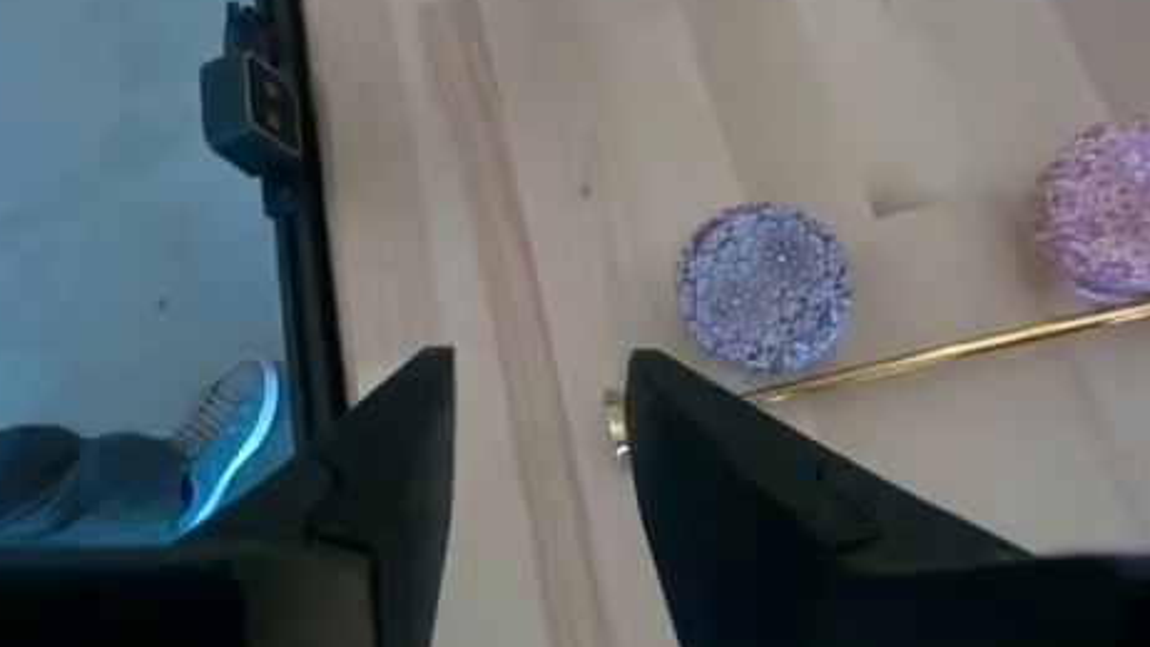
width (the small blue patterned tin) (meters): 0.059
